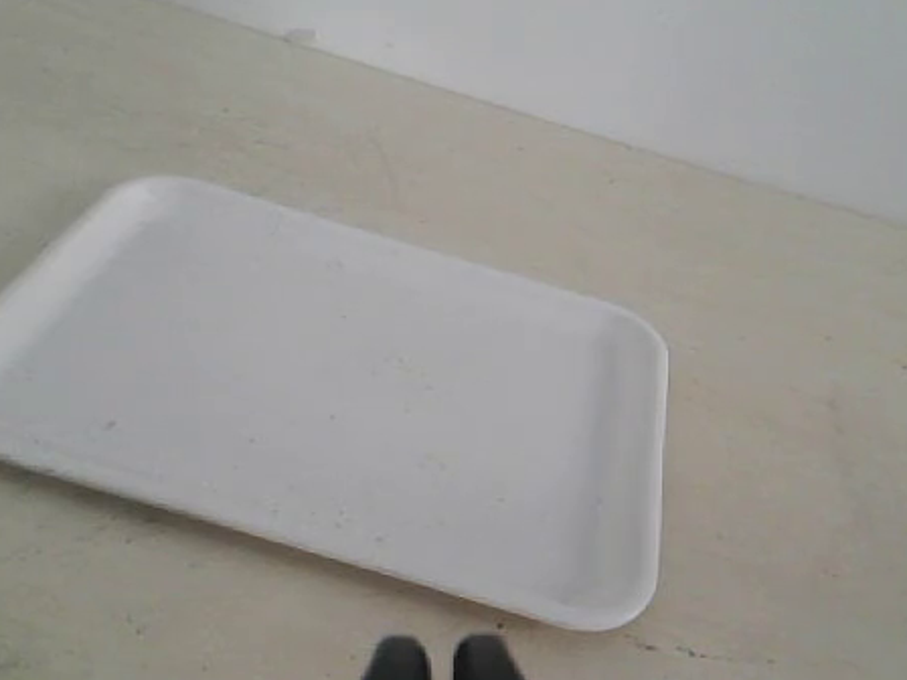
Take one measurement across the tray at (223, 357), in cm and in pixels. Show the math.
Actual size ~ 26.6 cm
Edges: (4, 292), (660, 487)
Apparent size = sqrt((660 - 4)**2 + (487 - 292)**2) = 684 px
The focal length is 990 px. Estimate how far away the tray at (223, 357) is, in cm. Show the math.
Depth = focal length * actual size / apparent size = 990 * 26.6 / 684 = 38.5 cm
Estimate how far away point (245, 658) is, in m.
0.298
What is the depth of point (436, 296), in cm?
45.9
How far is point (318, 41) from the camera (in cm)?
64.2
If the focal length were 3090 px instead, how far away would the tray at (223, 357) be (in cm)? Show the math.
Depth = focal length * actual size / apparent size = 3090 * 26.6 / 684 = 120.2 cm
